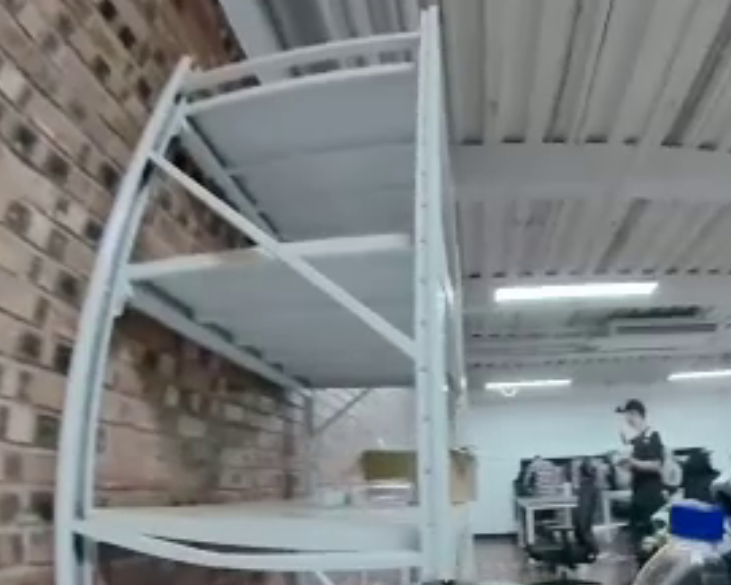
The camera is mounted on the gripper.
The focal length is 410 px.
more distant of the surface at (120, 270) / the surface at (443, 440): The surface at (120, 270).
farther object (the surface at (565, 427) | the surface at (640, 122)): The surface at (565, 427).
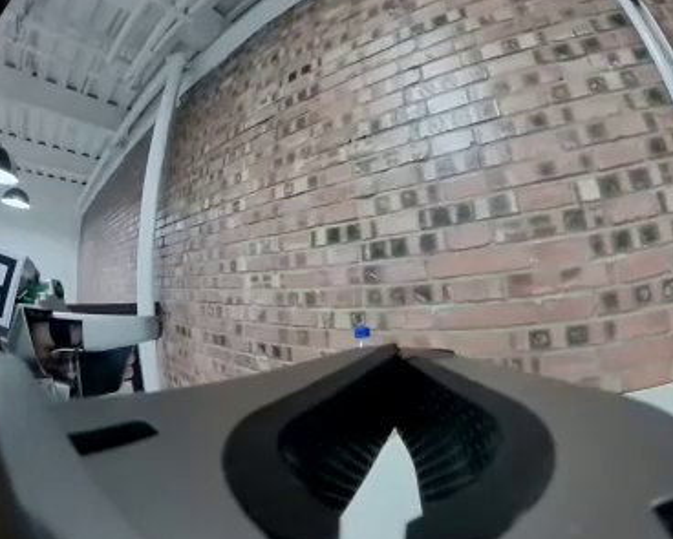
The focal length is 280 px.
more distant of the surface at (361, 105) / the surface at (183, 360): The surface at (183, 360).
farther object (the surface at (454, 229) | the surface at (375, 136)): The surface at (375, 136).
